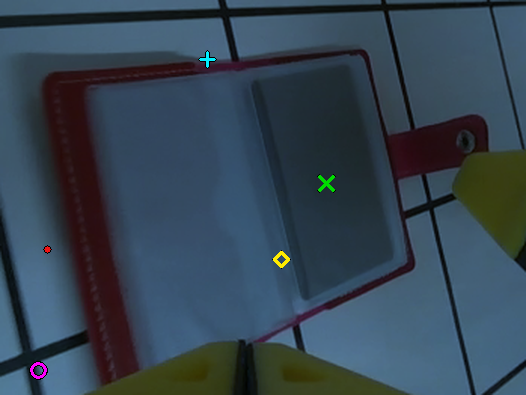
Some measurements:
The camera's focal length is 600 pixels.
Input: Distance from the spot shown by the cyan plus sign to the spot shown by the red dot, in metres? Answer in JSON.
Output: {"estimate_m": 0.091}
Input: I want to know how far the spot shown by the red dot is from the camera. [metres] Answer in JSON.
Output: {"estimate_m": 0.179}
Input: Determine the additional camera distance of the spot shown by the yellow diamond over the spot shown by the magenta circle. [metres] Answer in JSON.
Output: {"estimate_m": 0.051}
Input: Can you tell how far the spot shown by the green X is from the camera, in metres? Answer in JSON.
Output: {"estimate_m": 0.241}
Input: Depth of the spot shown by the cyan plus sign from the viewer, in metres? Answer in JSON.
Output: {"estimate_m": 0.222}
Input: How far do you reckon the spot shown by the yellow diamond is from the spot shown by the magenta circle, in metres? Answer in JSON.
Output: {"estimate_m": 0.092}
